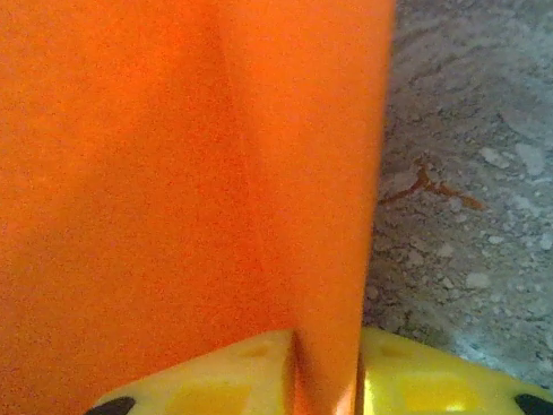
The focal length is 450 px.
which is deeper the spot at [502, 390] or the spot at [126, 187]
spot at [126, 187]
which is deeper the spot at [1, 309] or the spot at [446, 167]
spot at [1, 309]
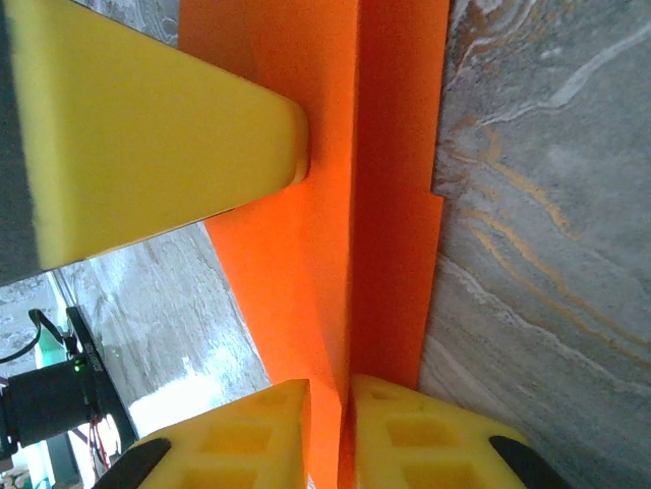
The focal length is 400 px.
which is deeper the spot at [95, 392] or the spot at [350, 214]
spot at [95, 392]
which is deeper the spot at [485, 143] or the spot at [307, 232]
spot at [307, 232]
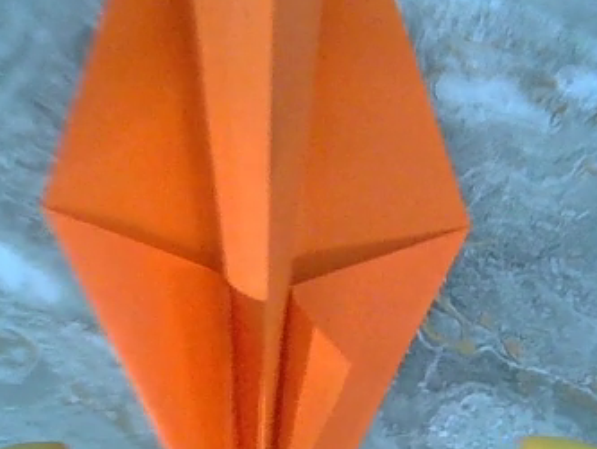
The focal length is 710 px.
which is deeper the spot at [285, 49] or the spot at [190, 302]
spot at [190, 302]
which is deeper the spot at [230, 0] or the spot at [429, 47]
spot at [429, 47]
